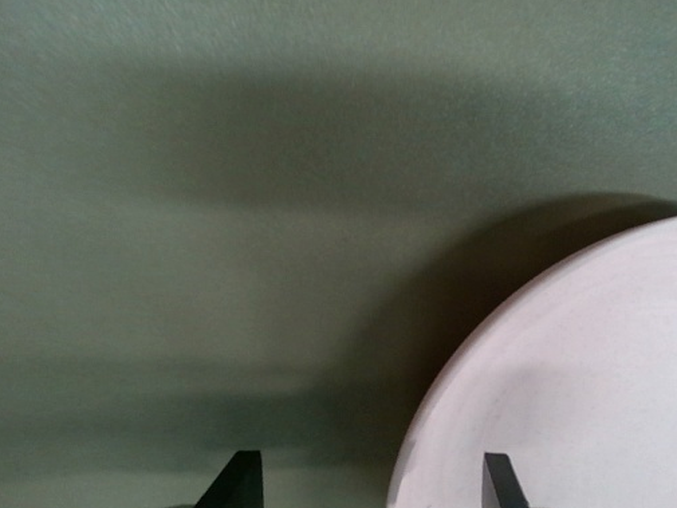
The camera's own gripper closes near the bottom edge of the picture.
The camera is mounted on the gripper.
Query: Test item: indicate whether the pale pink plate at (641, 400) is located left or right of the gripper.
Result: right
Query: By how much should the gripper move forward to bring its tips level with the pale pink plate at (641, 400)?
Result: about 3.9 cm
